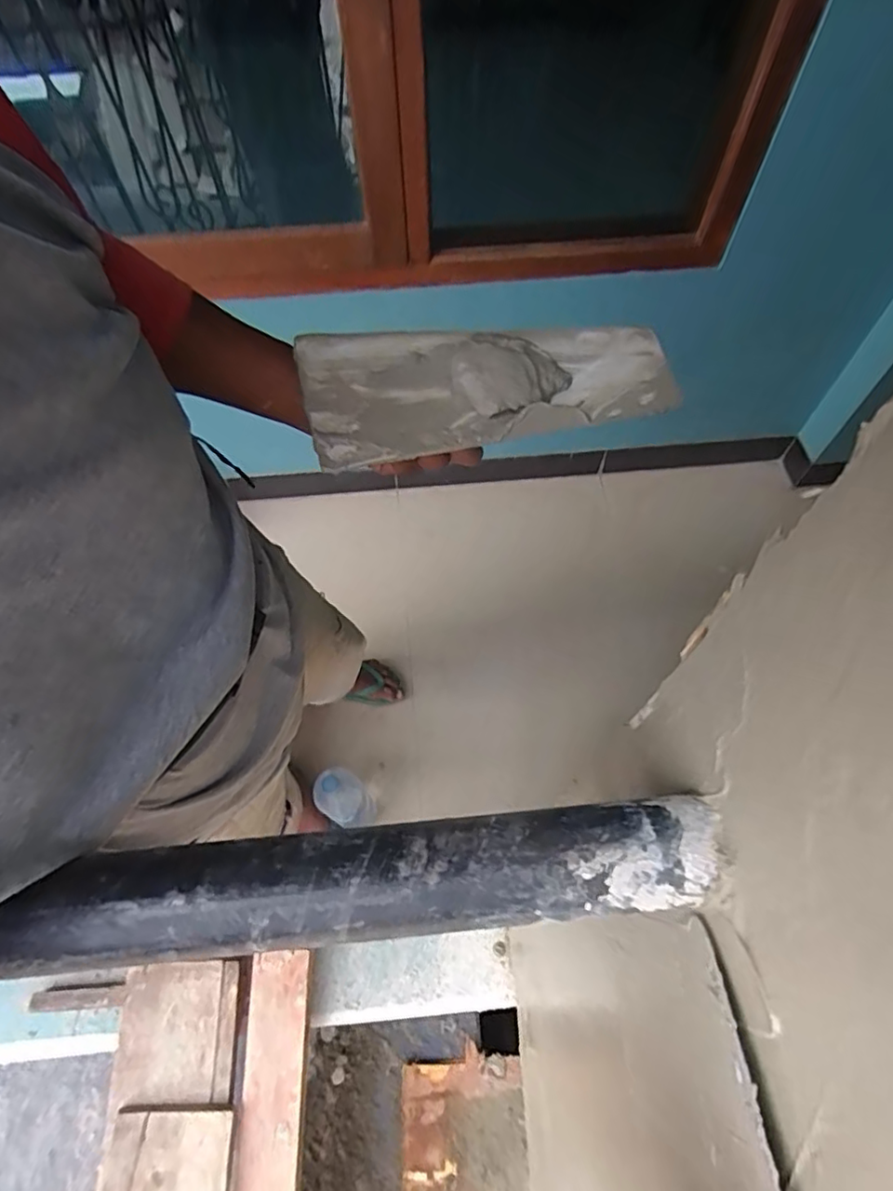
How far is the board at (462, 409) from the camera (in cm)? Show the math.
Endpoints: (304, 405), (679, 392)
Actual size: about 28.5 cm
Size in the image = sqrt((679 - 304)^2 + (405 - 392)^2) = 375 px
Focal length: about 570 px
Distance = focal length * actual size / size in the image = 570 * 28.5 / 375 = 43.3 cm
